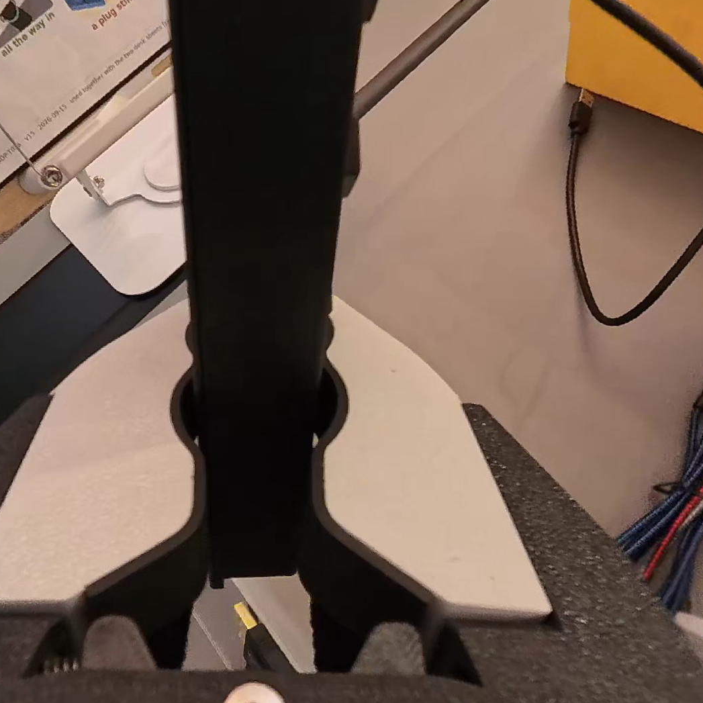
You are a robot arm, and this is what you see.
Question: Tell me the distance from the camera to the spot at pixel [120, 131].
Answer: 28.3 centimeters

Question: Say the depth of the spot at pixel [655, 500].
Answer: 30.5 centimeters

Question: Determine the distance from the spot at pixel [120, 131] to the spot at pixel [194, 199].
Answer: 26.6 centimeters

